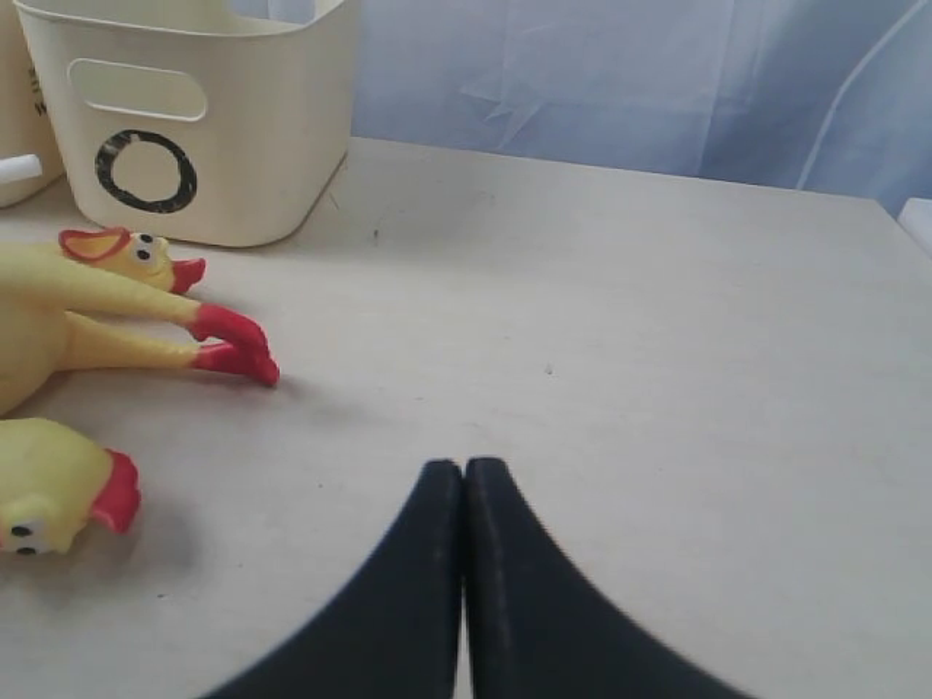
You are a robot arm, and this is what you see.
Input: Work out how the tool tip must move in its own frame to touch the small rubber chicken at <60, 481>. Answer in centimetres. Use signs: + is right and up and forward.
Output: [-15.3, -8.3, 13.9]
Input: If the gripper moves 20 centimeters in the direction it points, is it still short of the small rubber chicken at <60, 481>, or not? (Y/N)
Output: N
